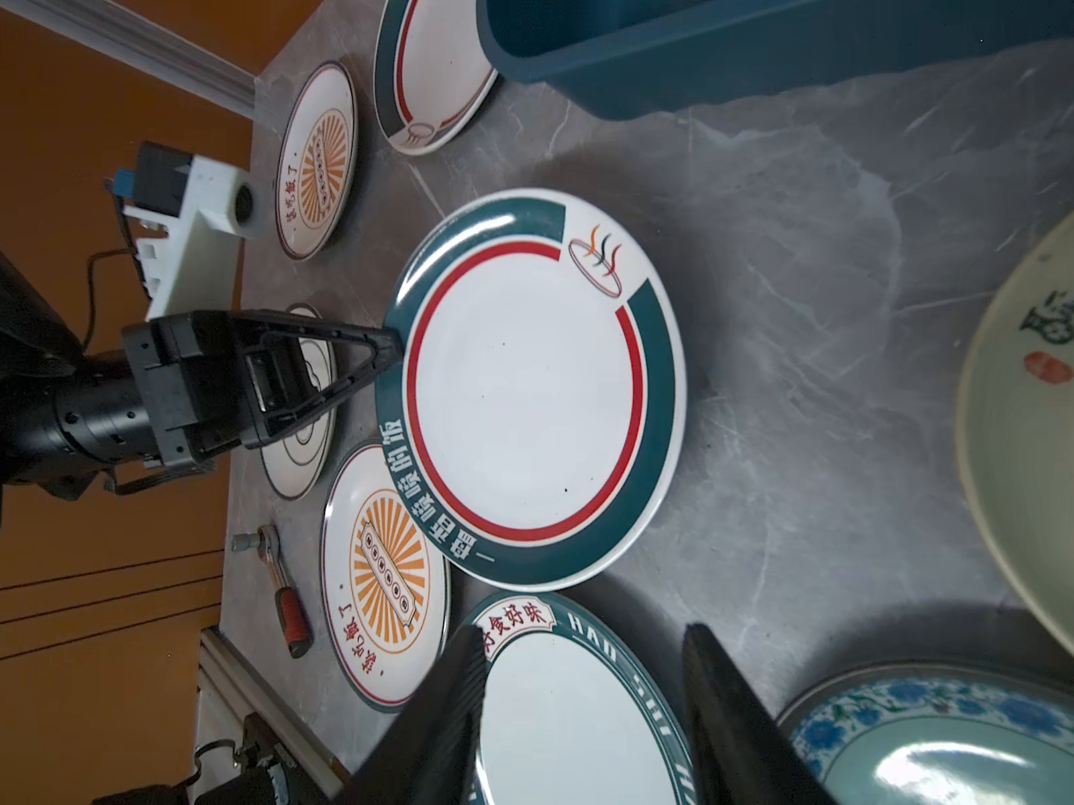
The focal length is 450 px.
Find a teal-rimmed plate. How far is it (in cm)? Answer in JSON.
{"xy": [531, 404], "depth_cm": 23.4}
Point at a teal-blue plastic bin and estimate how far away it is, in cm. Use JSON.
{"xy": [629, 57], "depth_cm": 15.6}
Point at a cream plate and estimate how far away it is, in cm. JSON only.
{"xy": [317, 152], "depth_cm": 46.8}
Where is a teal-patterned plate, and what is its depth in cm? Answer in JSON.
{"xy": [912, 733], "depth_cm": 15.0}
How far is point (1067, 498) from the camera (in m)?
0.137
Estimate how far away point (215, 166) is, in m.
0.225
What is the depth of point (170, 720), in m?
0.621
